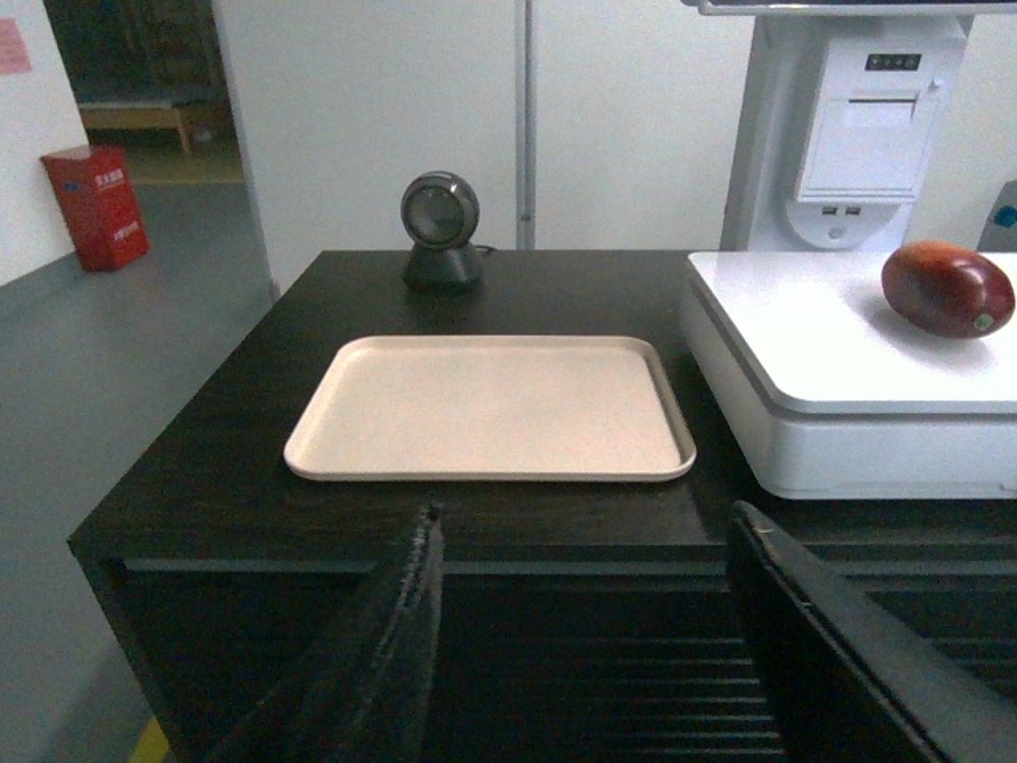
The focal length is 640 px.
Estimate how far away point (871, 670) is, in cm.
6.5
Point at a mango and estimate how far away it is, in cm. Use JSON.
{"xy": [949, 288], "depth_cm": 41.9}
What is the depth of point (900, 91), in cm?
58.1
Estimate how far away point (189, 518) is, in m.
0.418
